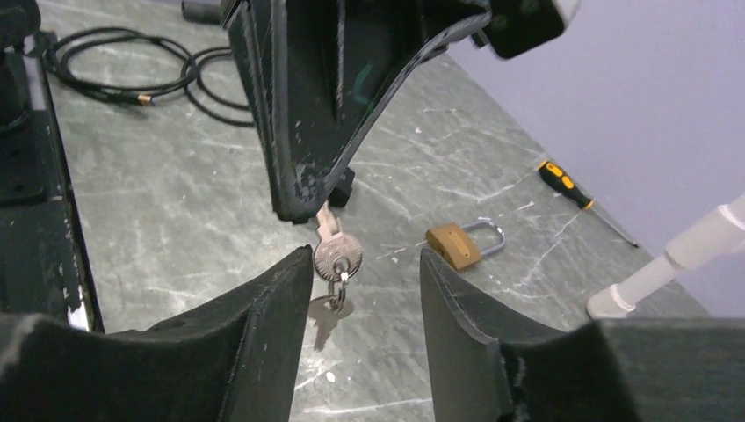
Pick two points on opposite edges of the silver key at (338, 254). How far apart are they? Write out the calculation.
Real span ≈ 2.3 cm
Edges: (338, 217), (338, 281)
Span in pixels = 281 - 217 = 64 px
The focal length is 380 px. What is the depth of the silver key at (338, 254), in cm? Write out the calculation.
Distance = focal length * real span / span in pixels = 380 * 2.3 / 64 = 13.7 cm
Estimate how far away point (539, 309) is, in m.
0.44
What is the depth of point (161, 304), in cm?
29.1
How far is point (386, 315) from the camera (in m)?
0.36
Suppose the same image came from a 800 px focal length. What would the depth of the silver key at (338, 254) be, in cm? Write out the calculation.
Distance = focal length * real span / span in pixels = 800 * 2.3 / 64 = 28.7 cm
